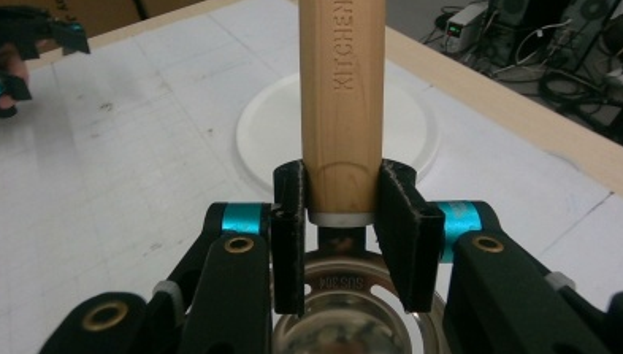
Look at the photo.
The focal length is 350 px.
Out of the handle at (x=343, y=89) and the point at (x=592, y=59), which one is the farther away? the point at (x=592, y=59)
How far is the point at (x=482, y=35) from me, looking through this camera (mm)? 1515 mm
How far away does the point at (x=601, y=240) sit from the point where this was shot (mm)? 261 mm
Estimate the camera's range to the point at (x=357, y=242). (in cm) 10.0 cm
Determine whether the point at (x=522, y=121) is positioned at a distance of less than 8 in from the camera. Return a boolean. false
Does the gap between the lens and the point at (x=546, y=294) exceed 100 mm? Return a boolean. false
